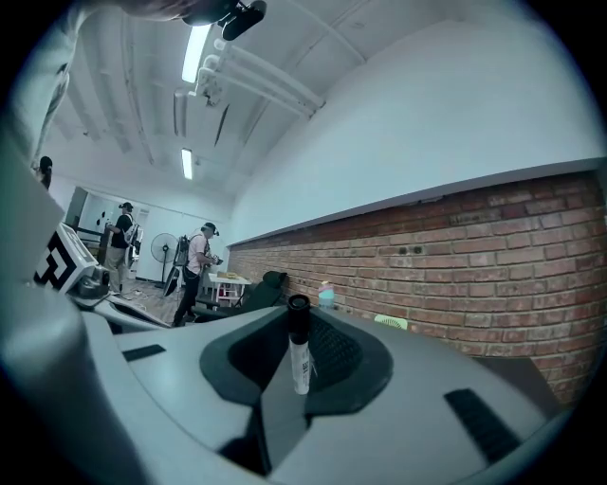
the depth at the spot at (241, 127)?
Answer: around 78.5 inches
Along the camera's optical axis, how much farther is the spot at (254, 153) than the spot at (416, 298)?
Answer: around 81.4 inches
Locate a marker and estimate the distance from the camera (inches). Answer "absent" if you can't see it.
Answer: (299, 346), 3.4 inches
